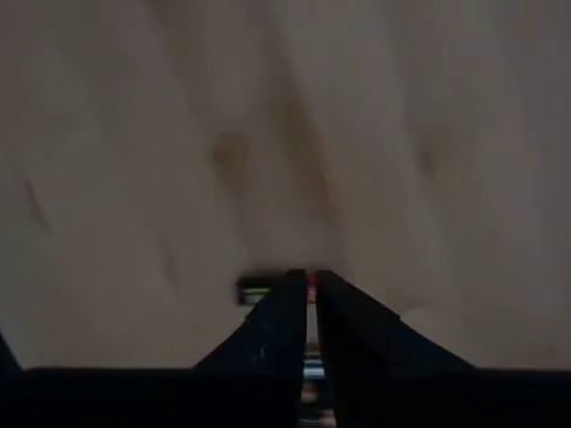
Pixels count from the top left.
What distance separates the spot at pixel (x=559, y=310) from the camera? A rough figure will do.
0.19 m.
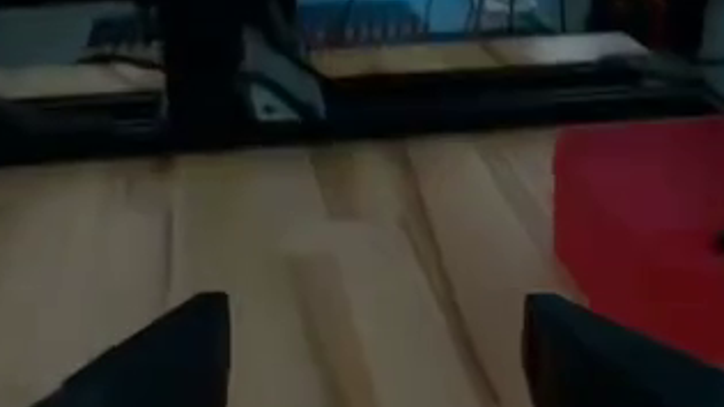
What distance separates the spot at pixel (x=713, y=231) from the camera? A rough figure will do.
0.45 m.
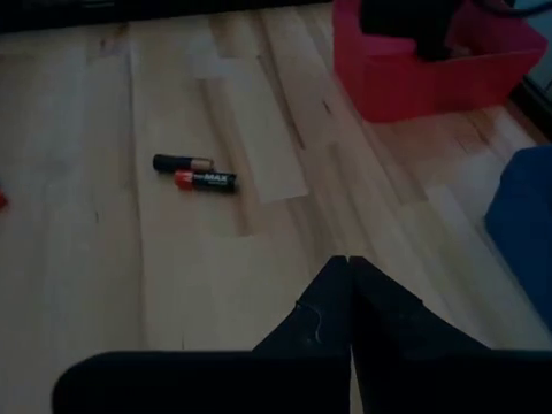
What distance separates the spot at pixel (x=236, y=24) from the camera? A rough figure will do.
0.46 m.
